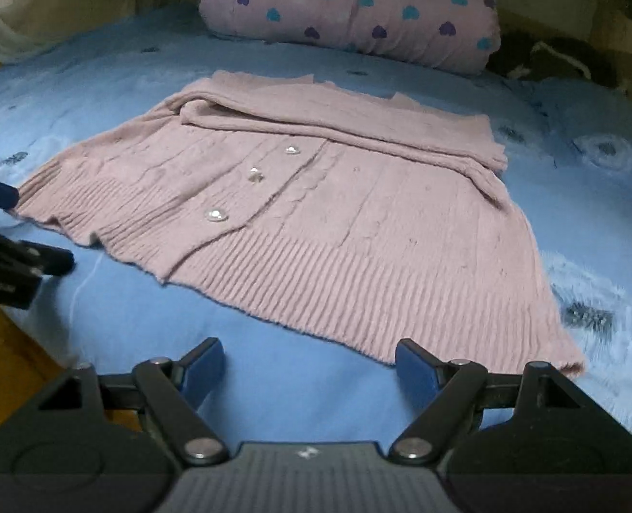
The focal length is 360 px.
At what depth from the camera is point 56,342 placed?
0.151m

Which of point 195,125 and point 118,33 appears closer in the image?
point 195,125

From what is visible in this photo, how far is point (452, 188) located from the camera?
315 mm

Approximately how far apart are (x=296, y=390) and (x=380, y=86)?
25.18 inches

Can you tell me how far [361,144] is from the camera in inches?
14.23

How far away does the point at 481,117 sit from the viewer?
1.493ft

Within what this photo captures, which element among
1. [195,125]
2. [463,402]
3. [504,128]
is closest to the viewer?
[463,402]

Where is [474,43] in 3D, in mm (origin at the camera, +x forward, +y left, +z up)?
(742, -410, 550)

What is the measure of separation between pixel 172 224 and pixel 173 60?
0.680 metres

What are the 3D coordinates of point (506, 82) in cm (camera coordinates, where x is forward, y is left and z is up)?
(88.5, -57.9, 52.8)

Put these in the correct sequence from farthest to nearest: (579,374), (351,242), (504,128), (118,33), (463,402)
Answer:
(118,33)
(504,128)
(351,242)
(579,374)
(463,402)

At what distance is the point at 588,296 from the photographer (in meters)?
0.221

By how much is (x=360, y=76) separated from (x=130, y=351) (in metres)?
0.711

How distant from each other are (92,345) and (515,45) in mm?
1422

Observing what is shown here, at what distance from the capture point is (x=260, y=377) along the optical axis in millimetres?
155

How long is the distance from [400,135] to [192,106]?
24.4 centimetres

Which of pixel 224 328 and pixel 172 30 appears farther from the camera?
pixel 172 30

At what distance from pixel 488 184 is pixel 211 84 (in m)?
0.345

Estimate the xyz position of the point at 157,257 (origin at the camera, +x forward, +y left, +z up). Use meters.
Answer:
(0.201, 0.095, -0.001)

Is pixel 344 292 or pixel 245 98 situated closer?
pixel 344 292

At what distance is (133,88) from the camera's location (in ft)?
1.717

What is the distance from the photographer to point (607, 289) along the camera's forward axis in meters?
0.230

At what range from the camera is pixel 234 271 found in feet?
0.654
